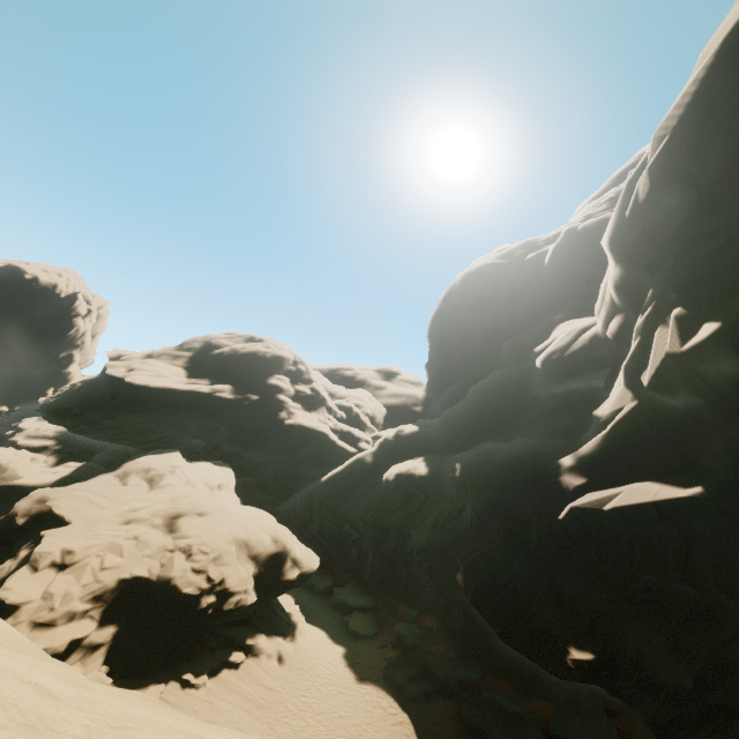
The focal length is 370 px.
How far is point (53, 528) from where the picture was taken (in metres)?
20.0

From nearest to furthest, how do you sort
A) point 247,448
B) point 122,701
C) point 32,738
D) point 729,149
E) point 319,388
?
point 32,738
point 122,701
point 729,149
point 247,448
point 319,388

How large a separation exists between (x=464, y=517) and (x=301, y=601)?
55.5ft

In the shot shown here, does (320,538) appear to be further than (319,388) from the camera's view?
No

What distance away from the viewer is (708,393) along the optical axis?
49.4 feet

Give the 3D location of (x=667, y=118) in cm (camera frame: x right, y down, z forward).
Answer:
(1335, -1124, 1653)

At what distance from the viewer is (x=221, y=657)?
62.3ft

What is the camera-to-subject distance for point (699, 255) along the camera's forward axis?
50.8 ft

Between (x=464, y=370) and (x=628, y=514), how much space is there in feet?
164

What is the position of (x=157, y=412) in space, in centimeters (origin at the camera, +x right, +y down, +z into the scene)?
(-2120, 433, 3697)

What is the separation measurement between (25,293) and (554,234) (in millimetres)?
82862

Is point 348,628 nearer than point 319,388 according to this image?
Yes

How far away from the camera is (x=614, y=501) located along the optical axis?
55.1ft

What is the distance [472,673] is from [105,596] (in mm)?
20308

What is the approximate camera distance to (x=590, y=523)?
61.0 ft

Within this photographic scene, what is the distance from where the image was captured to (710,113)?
14.7 metres

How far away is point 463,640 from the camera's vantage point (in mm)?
24438

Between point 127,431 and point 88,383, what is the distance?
6405 mm

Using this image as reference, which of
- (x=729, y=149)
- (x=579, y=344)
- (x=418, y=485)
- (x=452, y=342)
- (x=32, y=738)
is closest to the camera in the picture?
(x=32, y=738)

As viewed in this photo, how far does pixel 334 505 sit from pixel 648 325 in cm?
3261

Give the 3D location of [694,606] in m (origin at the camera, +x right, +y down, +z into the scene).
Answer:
(12.84, 9.38, 14.60)

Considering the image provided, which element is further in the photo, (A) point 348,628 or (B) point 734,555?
(A) point 348,628

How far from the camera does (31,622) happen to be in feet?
49.4
